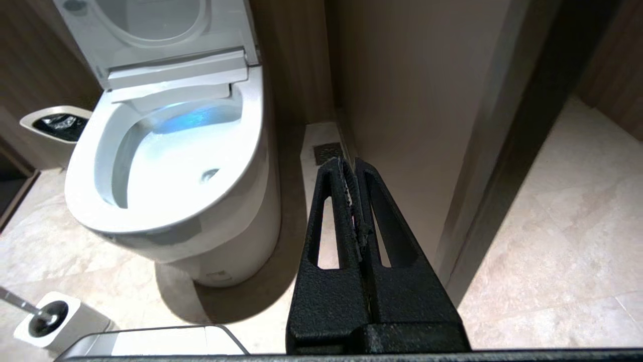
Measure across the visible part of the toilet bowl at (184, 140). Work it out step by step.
True size ≈ 38.7 cm
Edges: (76, 146), (269, 136)
Size in pixels = √((269 − 76)² + (146 − 136)²) = 193 px
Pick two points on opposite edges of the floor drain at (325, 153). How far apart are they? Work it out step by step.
True size ≈ 10.2 cm
Edges: (314, 156), (341, 149)
Size in pixels = √((341 − 314)² + (156 − 149)²) = 28 px
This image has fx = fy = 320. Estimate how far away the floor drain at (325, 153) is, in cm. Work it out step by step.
Distance from the camera = focal length × true size ÷ size in pixels = 320 × 10.2 ÷ 28 = 116.6 cm
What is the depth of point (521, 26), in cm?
16.7
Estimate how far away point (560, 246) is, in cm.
80.9
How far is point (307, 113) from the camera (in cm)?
125.5
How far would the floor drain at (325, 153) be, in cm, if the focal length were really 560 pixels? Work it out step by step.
Distance from the camera = focal length × true size ÷ size in pixels = 560 × 10.2 ÷ 28 = 204.0 cm
